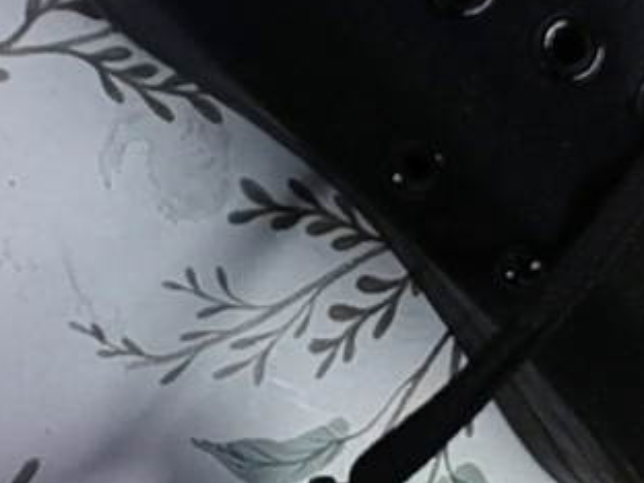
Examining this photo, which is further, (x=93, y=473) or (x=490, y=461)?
(x=490, y=461)

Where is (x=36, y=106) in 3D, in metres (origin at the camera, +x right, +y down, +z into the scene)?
(-0.046, -0.020, 0.104)

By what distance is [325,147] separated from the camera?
0.310ft

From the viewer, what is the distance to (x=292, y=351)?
12.2 cm

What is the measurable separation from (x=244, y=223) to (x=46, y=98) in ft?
0.13

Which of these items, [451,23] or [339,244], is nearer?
[451,23]

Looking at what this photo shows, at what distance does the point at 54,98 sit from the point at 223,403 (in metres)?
0.06

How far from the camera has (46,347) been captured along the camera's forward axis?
4.05 inches

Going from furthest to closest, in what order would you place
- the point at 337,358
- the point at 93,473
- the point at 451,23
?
1. the point at 337,358
2. the point at 93,473
3. the point at 451,23

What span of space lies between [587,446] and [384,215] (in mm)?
63

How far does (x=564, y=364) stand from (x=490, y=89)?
49 mm

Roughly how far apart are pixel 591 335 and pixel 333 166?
47 mm

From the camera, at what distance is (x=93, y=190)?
0.354ft

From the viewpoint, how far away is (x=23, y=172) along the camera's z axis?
103mm

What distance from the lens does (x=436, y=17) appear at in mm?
84

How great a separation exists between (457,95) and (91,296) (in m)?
0.06

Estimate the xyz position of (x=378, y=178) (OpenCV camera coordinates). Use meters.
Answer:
(0.008, -0.008, 0.094)

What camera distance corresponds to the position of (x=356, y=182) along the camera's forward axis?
96 millimetres

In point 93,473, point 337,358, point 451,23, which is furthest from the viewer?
point 337,358

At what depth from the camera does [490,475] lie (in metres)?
0.14

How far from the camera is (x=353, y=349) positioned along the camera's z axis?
5.02 inches

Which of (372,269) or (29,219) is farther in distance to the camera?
(372,269)

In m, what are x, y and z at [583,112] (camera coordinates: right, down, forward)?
(0.034, -0.016, 0.086)
